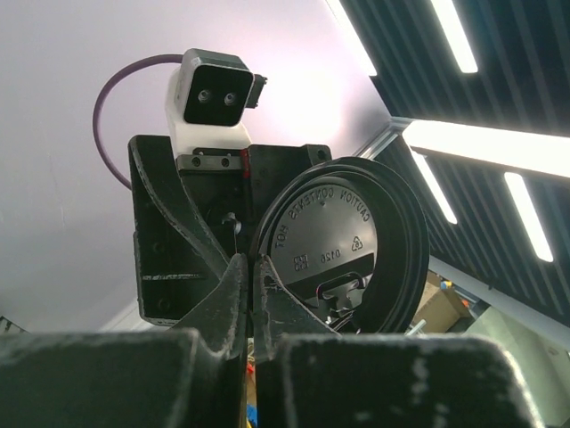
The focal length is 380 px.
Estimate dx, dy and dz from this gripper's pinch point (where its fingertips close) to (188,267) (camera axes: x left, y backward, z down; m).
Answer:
(0.038, -0.051, 0.010)

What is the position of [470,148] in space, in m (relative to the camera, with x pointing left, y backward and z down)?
(-0.304, -0.652, -0.108)

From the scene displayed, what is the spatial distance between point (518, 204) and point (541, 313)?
1.208m

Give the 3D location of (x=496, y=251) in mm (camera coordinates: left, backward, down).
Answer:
(-1659, -3134, 292)

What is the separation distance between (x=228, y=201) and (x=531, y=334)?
3976 mm

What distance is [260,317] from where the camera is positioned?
0.085 meters

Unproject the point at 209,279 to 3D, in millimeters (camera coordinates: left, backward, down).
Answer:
(39, -194, 34)

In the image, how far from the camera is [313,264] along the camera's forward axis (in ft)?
0.552

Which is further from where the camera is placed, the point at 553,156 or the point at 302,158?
the point at 553,156

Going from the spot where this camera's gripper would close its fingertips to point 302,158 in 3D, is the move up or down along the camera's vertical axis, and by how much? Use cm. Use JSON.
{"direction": "up", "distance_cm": 5.7}

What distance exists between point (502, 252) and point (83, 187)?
3.152 m

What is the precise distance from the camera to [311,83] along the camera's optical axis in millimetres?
856

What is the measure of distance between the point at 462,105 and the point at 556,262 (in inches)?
50.00

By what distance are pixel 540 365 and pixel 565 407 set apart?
663 millimetres

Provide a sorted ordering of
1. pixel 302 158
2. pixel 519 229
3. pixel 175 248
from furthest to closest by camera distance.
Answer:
pixel 519 229, pixel 302 158, pixel 175 248

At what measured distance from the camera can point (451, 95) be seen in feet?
7.487

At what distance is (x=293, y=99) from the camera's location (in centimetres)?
84.8

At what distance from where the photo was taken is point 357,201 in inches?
6.90

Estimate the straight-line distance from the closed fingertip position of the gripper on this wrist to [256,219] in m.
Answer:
0.102

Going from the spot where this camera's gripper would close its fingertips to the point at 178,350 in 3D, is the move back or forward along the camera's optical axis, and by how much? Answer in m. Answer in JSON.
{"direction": "back", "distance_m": 0.116}

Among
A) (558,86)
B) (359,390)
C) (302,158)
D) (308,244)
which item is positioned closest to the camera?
(359,390)

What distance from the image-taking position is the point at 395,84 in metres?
2.649

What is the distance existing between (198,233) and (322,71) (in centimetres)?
76.3

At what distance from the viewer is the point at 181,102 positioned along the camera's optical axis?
24.0 centimetres

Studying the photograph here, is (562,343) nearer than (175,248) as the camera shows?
No

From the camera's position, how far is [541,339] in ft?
11.385

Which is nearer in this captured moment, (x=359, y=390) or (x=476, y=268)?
(x=359, y=390)
